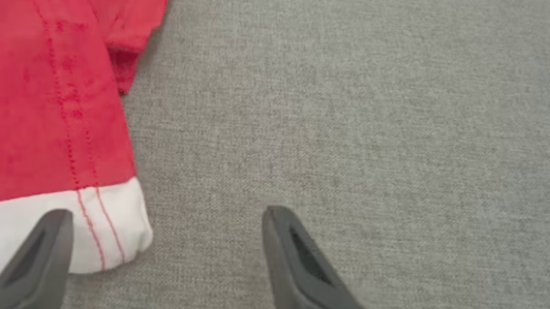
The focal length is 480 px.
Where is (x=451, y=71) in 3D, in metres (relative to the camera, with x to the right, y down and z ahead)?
(0.071, -0.033, 0.214)

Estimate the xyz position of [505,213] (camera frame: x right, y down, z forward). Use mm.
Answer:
(75, 20, 170)

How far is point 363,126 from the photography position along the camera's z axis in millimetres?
182

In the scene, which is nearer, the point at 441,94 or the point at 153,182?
the point at 153,182

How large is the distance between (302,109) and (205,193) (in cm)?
5.3

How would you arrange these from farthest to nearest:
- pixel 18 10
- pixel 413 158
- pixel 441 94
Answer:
pixel 441 94
pixel 413 158
pixel 18 10

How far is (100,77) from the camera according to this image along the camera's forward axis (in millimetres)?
145

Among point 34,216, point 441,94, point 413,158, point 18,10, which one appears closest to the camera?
point 34,216

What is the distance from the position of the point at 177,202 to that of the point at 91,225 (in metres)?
0.034

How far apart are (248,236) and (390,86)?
0.091 metres

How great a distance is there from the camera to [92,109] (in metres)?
0.137

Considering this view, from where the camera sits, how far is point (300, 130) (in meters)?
0.175

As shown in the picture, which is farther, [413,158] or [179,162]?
[413,158]

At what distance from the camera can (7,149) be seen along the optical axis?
0.397 ft

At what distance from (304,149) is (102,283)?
82mm

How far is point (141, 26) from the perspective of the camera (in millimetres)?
173

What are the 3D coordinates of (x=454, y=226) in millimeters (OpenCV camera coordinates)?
(57, 24, 163)

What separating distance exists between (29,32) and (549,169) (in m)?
0.185

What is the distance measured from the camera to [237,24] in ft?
0.684

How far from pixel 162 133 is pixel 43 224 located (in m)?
0.074

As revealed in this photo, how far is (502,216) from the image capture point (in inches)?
6.66

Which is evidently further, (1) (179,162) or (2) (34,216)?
(1) (179,162)

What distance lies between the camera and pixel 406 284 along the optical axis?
146mm
